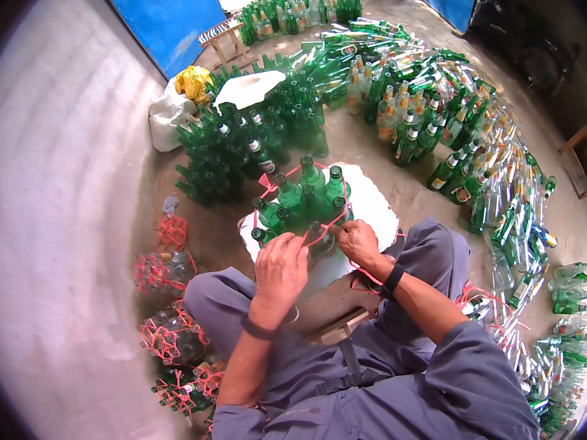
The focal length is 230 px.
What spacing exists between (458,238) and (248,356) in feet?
1.399

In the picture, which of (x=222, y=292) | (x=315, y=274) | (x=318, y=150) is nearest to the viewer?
(x=222, y=292)

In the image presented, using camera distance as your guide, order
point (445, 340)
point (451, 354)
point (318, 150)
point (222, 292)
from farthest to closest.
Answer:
point (318, 150)
point (222, 292)
point (445, 340)
point (451, 354)

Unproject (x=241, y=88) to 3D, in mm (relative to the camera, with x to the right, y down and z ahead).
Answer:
(-220, -538, 800)

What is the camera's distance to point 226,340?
41.9cm

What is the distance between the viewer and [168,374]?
734mm

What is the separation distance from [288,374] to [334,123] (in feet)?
3.417

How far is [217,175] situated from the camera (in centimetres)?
85.0

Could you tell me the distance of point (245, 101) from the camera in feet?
2.660

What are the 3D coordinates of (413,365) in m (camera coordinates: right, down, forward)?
(0.235, 0.292, 0.334)

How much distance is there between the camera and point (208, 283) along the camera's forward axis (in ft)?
1.423

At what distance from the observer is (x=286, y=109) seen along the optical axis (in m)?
0.880

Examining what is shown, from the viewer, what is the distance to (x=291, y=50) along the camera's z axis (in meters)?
1.270

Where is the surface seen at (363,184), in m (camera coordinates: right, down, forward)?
(0.222, -0.113, 0.689)

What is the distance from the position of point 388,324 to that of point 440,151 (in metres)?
0.867

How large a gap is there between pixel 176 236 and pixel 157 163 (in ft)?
1.626

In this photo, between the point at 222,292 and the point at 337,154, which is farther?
the point at 337,154

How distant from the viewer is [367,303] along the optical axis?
76.3 cm

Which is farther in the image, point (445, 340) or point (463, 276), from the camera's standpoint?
point (463, 276)

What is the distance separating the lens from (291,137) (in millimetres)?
969

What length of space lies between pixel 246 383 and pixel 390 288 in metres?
0.299

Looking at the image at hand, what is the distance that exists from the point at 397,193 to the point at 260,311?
0.746 meters

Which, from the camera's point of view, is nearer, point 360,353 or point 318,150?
point 360,353
